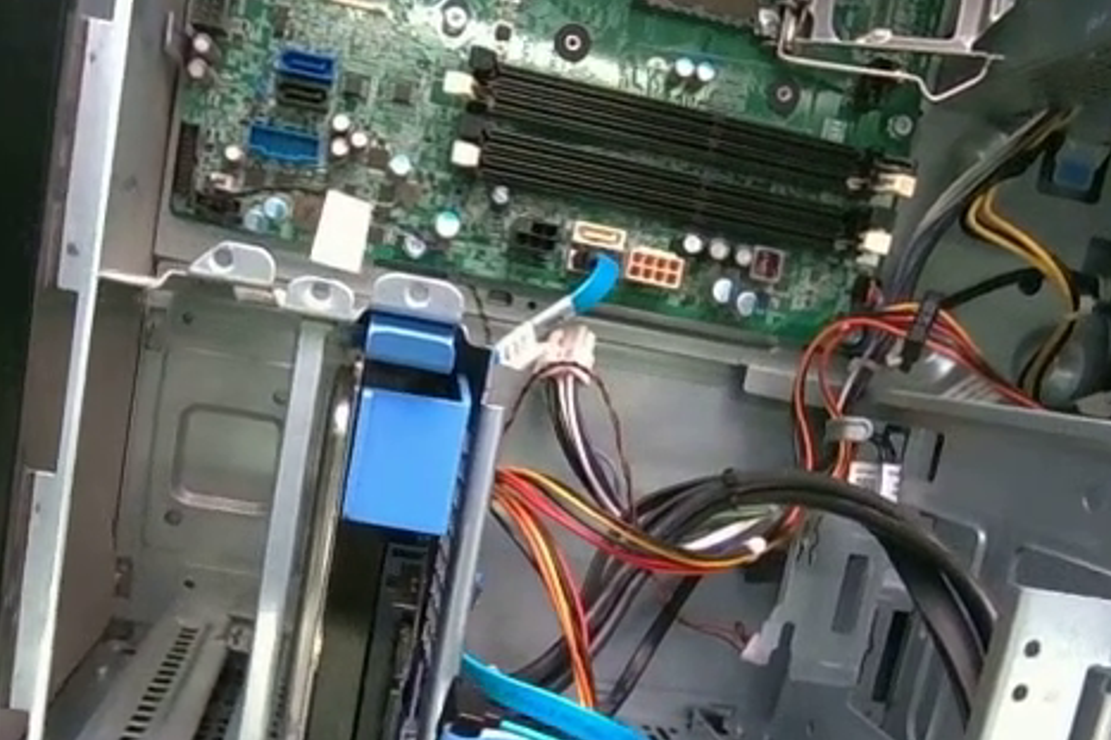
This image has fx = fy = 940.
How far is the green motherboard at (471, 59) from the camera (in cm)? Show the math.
True size ≈ 25.2 cm
Opposite edges: (192, 9), (911, 138)
Size in the image = √((911 - 192)² + (138 - 9)²) = 730 px
Distance = focal length × true size / size in the image = 940 × 25.2 / 730 = 32.4 cm
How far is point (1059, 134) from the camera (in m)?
0.35
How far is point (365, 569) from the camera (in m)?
0.19
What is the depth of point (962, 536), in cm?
27.7
